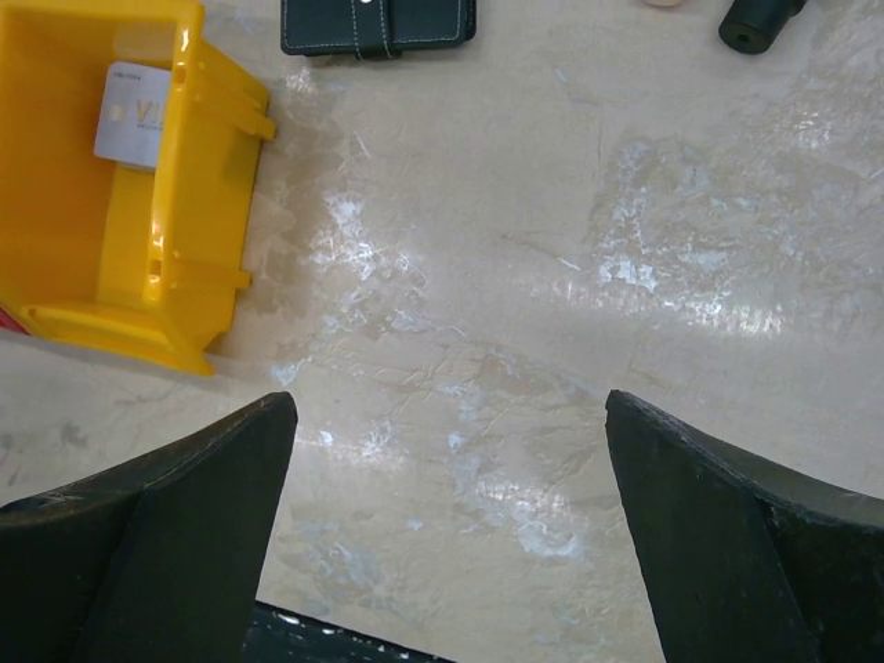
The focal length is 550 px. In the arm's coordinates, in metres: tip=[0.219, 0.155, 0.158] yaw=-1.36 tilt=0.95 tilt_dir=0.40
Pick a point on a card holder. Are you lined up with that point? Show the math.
Card holder: at (366, 28)
Going straight down, the gripper lands at: (518, 386)
Error right in the image: about -0.074 m
Error up in the image: about 0.189 m
Image right, in the arm's axes = (cos(yaw), sin(yaw)) = (cos(-1.36), sin(-1.36)) = (0.209, -0.978)
Image up, in the arm's axes = (-sin(yaw), cos(yaw)) = (0.978, 0.209)
Move = error right * image right + error up * image up = -0.074 * (0.209, -0.978) + 0.189 * (0.978, 0.209) = (0.169, 0.112) m
New position = tip + move = (0.219, 0.155) + (0.169, 0.112) = (0.388, 0.267) m
Distance to move = sqrt(0.169^2 + 0.112^2) = 0.203 m
Lined up (within 0.02 m)? 0.203 >= 0.02, so no
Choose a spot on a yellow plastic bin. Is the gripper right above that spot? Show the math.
Yellow plastic bin: at (120, 256)
Going straight down, the gripper lands at: (518, 386)
Error right in the image: about -0.251 m
Error up in the image: about 0.080 m
Image right, in the arm's axes = (cos(yaw), sin(yaw)) = (cos(-1.36), sin(-1.36)) = (0.209, -0.978)
Image up, in the arm's axes = (-sin(yaw), cos(yaw)) = (0.978, 0.209)
Move = error right * image right + error up * image up = -0.251 * (0.209, -0.978) + 0.080 * (0.978, 0.209) = (0.026, 0.262) m
New position = tip + move = (0.219, 0.155) + (0.026, 0.262) = (0.245, 0.417) m
Distance to move = sqrt(0.026^2 + 0.262^2) = 0.263 m
Lined up (within 0.02 m)? 0.263 >= 0.02, so no
